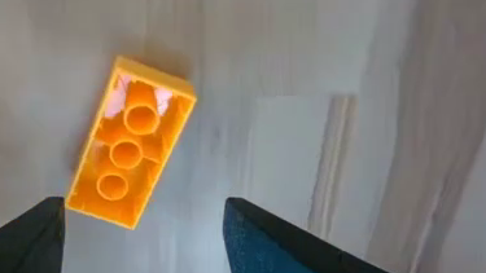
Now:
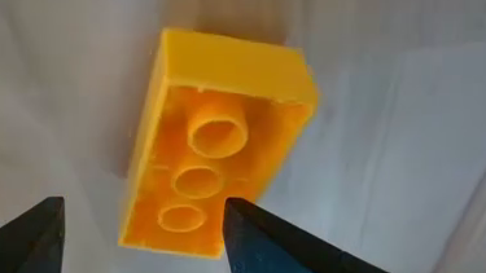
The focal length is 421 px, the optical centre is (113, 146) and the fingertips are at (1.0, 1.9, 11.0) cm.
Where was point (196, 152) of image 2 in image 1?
[127, 128]
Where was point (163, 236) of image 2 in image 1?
[99, 202]
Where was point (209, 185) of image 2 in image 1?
[133, 158]
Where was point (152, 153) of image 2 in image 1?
[96, 134]
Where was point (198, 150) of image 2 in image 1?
[129, 126]
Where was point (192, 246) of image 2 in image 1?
[117, 214]
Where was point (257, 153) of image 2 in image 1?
[163, 139]
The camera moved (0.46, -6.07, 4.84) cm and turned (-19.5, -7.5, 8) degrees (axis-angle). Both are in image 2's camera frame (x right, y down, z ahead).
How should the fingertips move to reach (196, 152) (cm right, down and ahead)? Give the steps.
Match in image 1: (127, 128)
Lens distortion: small
Corrected for the turn = (127, 128) rotated by (19.5, 7.5, -8) degrees = (173, -31)
Shift in y = -31 - 152 = -183 px
Pixels from centre = -31 - 146 = -177 px
Depth = (focal length · move down - pixels from centre · move ahead) / shift = (421 · (-6.07) - (-177) · 4.84) / (-183) = (-2555.47 - (-856.68)) / (-183) = -1698.79 / (-183) = 9.3 cm
Right of the camera = (x - centre x) · depth / focal length = (196 - 113) · 9.3 / 421 = 1.8 cm
Down from the camera = (y - centre y) · depth / focal length = (152 - 146) · 9.3 / 421 = 0.1 cm
From the fingertips = (right, down, depth) - fingertips = (1.8, 0.1, 9.3) - (1.0, 1.9, 11.0) = (0.8, -1.8, -1.7) cm
Would the fingertips close on that exact spot? no
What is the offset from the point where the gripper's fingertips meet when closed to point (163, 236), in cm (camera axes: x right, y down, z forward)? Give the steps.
Match in image 1: (99, 202)
Lens distortion: small
Corrected for the turn = (99, 202) rotated by (19.5, 7.5, -8) degrees = (153, 55)
Shift in y = 55 - 236 = -181 px
Pixels from centre = 55 - 146 = -91 px
Depth = (focal length · move down - pixels from centre · move ahead) / shift = (421 · (-6.07) - (-91) · 4.84) / (-181) = (-2555.47 - (-440.44)) / (-181) = -2115.03 / (-181) = 11.7 cm
Right of the camera = (x - centre x) · depth / focal length = (163 - 113) · 11.7 / 421 = 1.4 cm
Down from the camera = (y - centre y) · depth / focal length = (236 - 146) · 11.7 / 421 = 2.5 cm
From the fingertips = (right, down, depth) - fingertips = (1.4, 2.5, 11.7) - (1.0, 1.9, 11.0) = (0.4, 0.6, 0.7) cm
Would the fingertips close on that exact spot? yes
